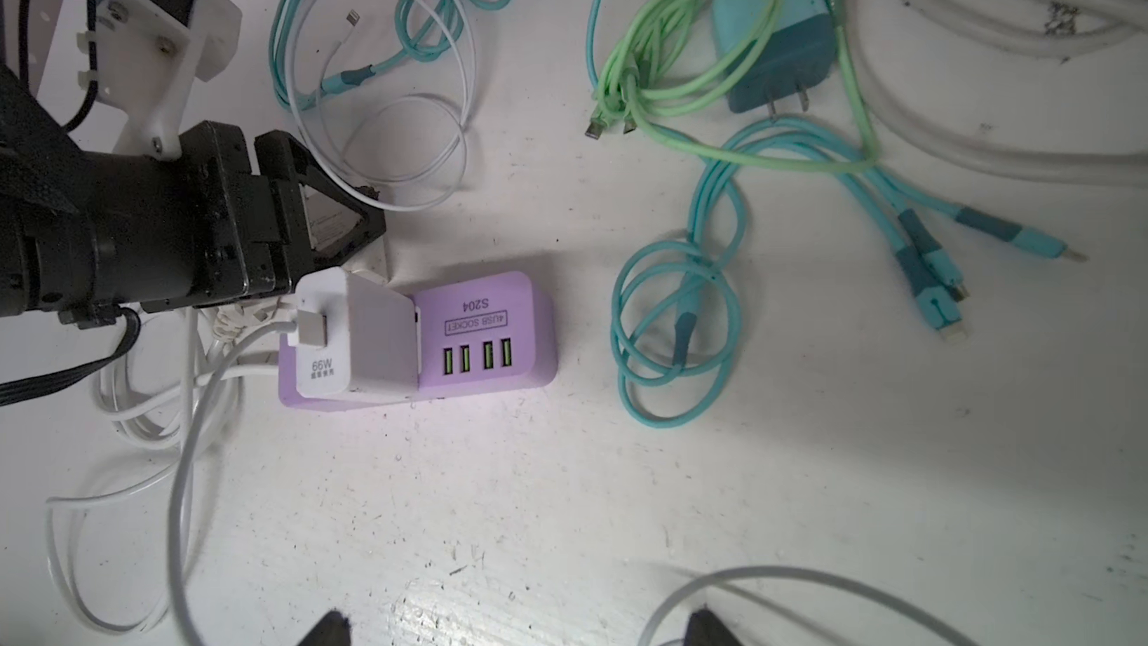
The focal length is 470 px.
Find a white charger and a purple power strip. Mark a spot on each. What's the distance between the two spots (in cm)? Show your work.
White charger: pixel (361, 366), depth ≈ 19.8 cm
Purple power strip: pixel (487, 320), depth ≈ 22.7 cm
Gap across the image ≈ 5.5 cm
Depth gap = 22.7 - 19.8 = 2.9 cm
Straight-line distance = sqrt(gap across the image^2 + depth gap^2) = sqrt(5.5^2 + 2.9^2) = 6.2 cm
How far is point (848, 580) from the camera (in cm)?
18.5
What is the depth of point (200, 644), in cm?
30.8
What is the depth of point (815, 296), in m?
0.20
